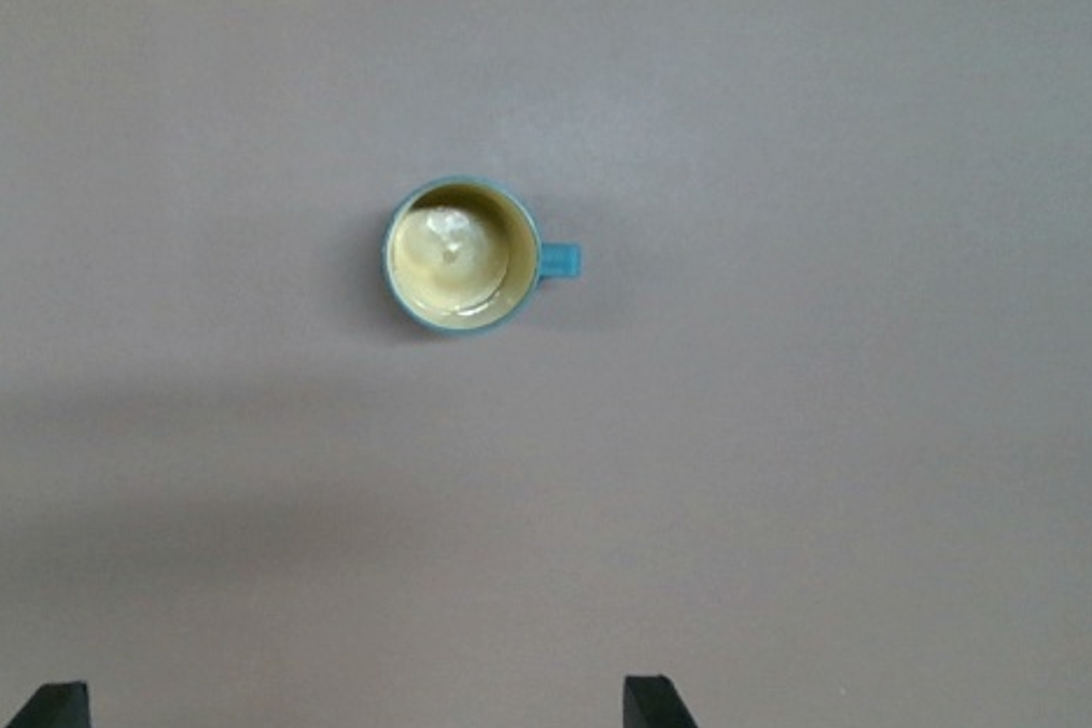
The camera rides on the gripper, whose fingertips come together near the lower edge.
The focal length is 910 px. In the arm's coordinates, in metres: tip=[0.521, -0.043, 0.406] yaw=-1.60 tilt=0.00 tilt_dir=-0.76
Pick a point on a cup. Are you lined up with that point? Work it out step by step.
Cup: at (467, 255)
Where the gripper would land: (395, 385)
Offset right in the picture ≈ 0.046 m
Offset up in the picture ≈ 0.080 m
Picture right, in the arm's axes = (cos(yaw), sin(yaw)) = (cos(-1.60), sin(-1.60)) = (-0.029, -1.000)
Picture up, in the arm's axes = (-sin(yaw), cos(yaw)) = (1.000, -0.029)
Move = offset right × picture right + offset up × picture up = 0.046 × (-0.029, -1.000) + 0.080 × (1.000, -0.029) = (0.079, -0.048) m
Goal = tip + move = (0.521, -0.043) + (0.079, -0.048) = (0.600, -0.091) m
Distance to move = √(0.079² + (-0.048)²) = 0.092 m
Lined up (within 0.02 m)? 0.092 ≥ 0.02, so no
